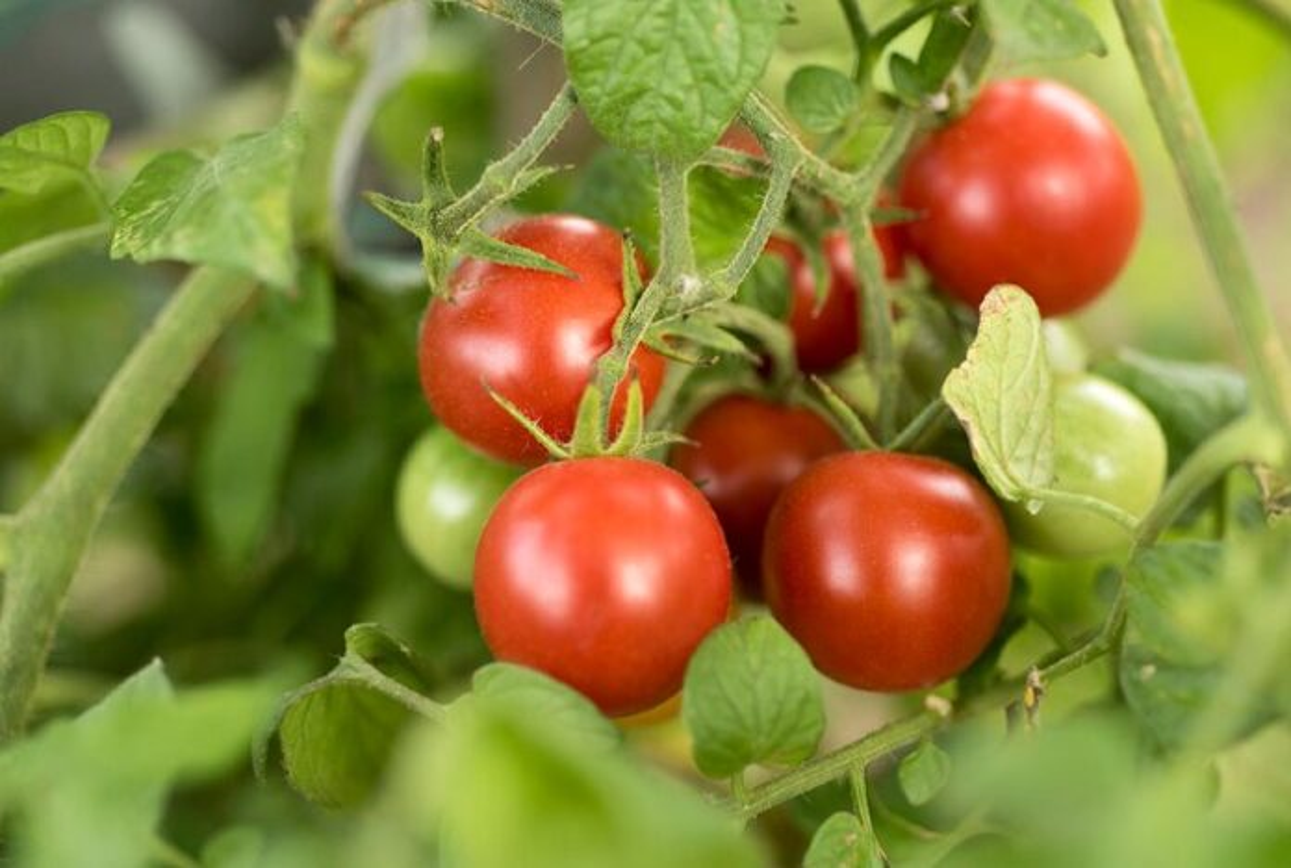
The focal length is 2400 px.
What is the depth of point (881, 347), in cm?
32.5
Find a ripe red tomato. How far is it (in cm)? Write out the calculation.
Pixel: (603, 577)
Endpoints: (485, 531), (718, 624)
Size in pixels = √((718 − 485)² + (624 − 531)²) = 251 px
True size ≈ 2.9 cm
Distance = focal length × true size ÷ size in pixels = 2400 × 2.9 ÷ 251 = 27.7 cm
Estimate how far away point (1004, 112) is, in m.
0.346
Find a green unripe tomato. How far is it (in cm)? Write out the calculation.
Pixel: (1095, 468)
Endpoints: (1063, 557), (1124, 390)
Size in pixels = √((1124 − 1063)² + (557 − 390)²) = 178 px
True size ≈ 2.4 cm
Distance = focal length × true size ÷ size in pixels = 2400 × 2.4 ÷ 178 = 32.4 cm
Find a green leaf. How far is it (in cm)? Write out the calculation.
Pixel: (260, 416)
Endpoints: (219, 553), (312, 264)
Size in pixels = √((312 − 219)² + (553 − 264)²) = 304 px
True size ≈ 5.3 cm
Distance = focal length × true size ÷ size in pixels = 2400 × 5.3 ÷ 304 = 41.8 cm
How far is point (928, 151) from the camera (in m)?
0.351
